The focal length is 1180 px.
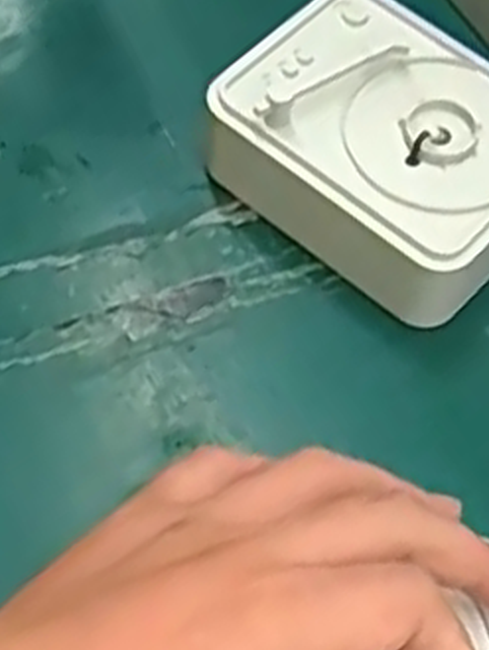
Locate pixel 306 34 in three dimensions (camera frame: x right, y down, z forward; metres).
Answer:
(0.025, -0.117, 0.482)

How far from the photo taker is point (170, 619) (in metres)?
0.29

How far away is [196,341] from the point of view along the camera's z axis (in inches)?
17.95

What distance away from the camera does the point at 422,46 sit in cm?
47.4

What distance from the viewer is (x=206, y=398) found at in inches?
17.55

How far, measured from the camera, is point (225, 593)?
29.5cm

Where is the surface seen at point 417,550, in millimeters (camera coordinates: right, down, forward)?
(49, 64, 331)

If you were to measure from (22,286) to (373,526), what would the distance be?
0.20 metres

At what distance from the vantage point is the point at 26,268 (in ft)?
1.54

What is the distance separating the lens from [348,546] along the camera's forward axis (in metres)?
0.32

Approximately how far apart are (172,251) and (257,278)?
3.6 cm

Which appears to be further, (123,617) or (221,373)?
(221,373)

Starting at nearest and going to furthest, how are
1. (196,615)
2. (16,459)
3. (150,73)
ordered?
(196,615) → (16,459) → (150,73)

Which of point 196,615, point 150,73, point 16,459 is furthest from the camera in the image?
point 150,73

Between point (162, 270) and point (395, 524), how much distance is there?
0.584ft

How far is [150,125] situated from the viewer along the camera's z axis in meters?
0.50

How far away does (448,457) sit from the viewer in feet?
1.43

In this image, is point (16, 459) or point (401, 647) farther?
point (16, 459)

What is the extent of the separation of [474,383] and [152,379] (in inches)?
4.87

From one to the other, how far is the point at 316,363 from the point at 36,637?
0.608 feet

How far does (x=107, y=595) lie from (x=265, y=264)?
0.649ft

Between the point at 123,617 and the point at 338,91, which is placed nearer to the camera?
the point at 123,617

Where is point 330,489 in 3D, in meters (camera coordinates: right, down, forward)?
(0.025, 0.048, 0.340)
